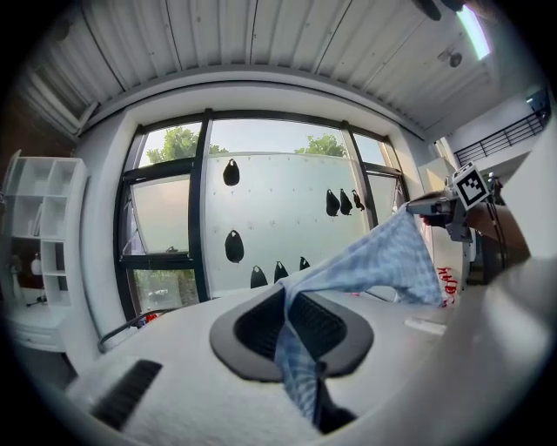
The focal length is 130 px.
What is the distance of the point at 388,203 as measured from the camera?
144.5 cm

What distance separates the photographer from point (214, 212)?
1017 millimetres

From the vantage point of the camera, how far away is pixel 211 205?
1.02m

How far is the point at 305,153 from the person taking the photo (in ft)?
4.16

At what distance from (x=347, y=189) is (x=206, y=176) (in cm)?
140.8

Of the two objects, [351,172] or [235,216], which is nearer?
[235,216]

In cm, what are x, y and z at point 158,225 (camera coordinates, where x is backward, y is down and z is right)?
(-92.7, 4.2, -109.4)

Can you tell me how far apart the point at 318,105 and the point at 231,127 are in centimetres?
98.2

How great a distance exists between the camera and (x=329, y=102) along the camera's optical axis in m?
1.08

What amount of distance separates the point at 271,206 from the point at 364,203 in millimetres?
1018

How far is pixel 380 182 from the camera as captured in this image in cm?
143.9

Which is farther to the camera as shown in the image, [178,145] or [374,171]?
[374,171]

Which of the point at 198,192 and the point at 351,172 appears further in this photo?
the point at 351,172

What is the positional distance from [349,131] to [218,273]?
6.901ft

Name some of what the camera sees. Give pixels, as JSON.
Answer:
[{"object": "checked cloth", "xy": [366, 261]}]

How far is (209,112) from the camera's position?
1.03m

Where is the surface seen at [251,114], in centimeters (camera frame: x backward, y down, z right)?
(-117.2, -114.8, -30.8)

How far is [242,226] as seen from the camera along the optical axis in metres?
1.05
